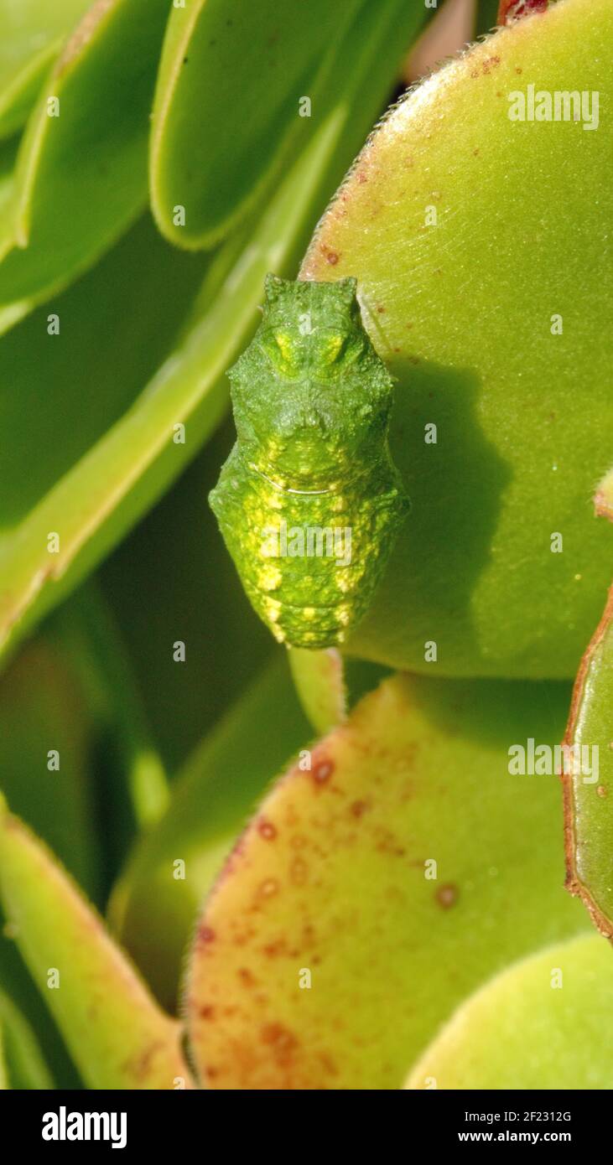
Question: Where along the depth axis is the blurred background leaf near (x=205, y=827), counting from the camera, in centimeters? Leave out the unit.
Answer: 15.5

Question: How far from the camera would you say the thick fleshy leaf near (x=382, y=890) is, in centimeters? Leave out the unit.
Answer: 14.2

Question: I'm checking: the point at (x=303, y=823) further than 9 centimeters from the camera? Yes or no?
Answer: yes

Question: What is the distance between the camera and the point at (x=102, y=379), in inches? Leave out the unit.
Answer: 6.1

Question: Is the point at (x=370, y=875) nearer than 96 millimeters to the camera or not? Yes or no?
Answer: no

